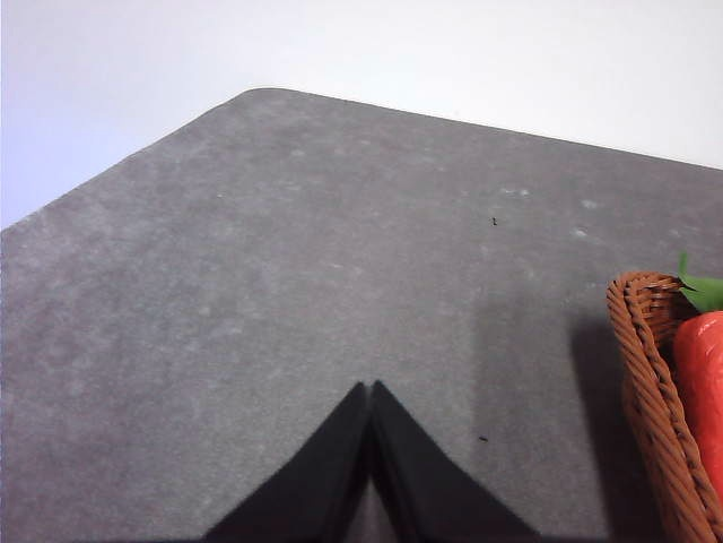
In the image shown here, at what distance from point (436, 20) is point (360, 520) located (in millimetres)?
622

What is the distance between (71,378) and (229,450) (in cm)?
9.6

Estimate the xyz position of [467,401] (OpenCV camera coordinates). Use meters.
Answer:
(0.052, 0.074, 0.291)

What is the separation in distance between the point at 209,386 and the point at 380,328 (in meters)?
0.111

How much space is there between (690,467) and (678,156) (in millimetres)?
631

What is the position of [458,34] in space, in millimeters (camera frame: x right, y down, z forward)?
(106, -306, 668)

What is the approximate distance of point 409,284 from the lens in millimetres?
379

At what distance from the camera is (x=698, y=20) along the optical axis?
0.611 m

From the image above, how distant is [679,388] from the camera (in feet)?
0.854

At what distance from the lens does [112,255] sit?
0.361 m

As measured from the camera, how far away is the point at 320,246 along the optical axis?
0.407m

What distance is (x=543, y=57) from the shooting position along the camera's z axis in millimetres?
664

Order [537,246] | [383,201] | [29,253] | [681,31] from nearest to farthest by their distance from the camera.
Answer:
[29,253], [537,246], [383,201], [681,31]

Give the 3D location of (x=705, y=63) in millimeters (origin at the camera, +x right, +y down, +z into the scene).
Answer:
(406, -255, 633)

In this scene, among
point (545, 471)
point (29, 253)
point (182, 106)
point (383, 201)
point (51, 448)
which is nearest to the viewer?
point (51, 448)

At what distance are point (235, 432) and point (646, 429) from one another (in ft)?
0.610

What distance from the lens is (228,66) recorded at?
2.445 feet

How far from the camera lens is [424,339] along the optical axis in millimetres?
330

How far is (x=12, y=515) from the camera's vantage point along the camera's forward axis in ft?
0.674

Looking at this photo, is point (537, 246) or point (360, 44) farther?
point (360, 44)

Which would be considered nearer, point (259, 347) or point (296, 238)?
point (259, 347)

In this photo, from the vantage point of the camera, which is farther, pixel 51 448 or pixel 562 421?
pixel 562 421

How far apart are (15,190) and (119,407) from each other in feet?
2.857
